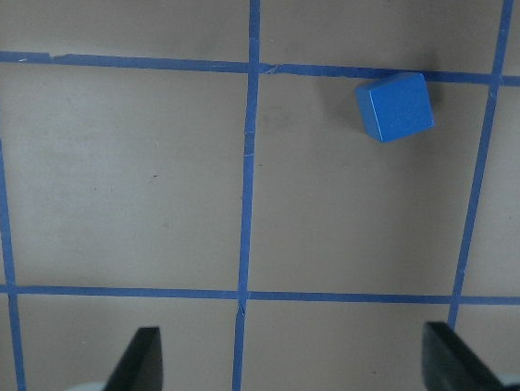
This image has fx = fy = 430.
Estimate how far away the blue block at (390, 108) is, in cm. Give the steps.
Actual size ≈ 6.2 cm
Endpoints: (361, 117), (428, 97)
Size in the image = √((428 − 361)² + (117 − 97)²) = 70 px
Distance = focal length × actual size / size in the image = 430 × 6.2 / 70 = 38.1 cm
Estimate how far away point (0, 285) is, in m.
0.46
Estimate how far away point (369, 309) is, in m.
0.48
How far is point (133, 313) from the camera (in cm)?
46.9
